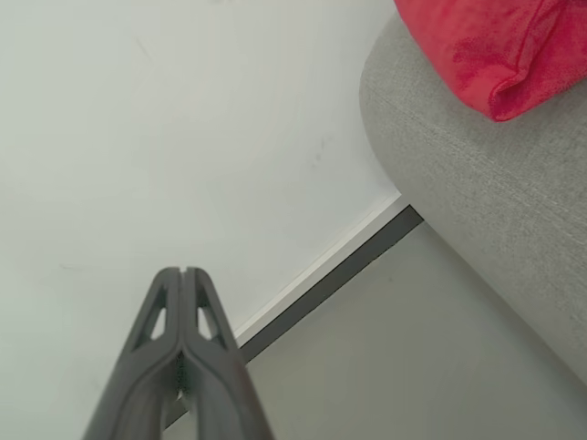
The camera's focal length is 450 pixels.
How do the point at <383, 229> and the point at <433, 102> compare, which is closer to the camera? point at <433, 102>
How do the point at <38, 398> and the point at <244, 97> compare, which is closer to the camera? point at <244, 97>
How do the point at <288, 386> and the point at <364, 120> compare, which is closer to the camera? point at <364, 120>
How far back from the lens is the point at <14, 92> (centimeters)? 48.1
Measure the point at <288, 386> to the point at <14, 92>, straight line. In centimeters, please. 58.4
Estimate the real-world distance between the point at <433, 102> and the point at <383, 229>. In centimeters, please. 40.4
